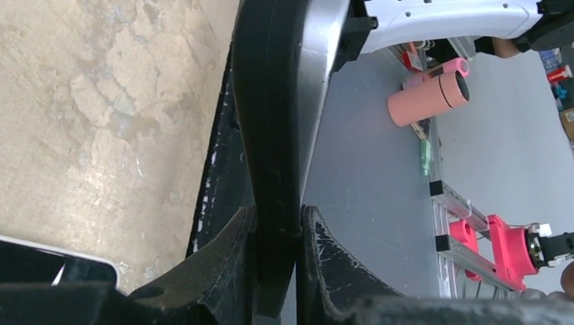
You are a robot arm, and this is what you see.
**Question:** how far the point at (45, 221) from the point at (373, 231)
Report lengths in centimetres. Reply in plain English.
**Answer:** roughly 42.2 centimetres

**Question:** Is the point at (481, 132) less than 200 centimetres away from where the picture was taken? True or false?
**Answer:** false

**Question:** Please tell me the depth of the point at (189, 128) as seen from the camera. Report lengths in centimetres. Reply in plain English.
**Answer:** Roughly 38.0 centimetres.

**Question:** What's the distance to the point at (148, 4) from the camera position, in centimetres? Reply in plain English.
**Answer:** Somewhere near 38.1 centimetres.

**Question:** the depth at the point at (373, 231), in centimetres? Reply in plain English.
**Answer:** Approximately 56.9 centimetres.

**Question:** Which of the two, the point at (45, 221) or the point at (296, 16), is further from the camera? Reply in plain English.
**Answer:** That would be the point at (45, 221).

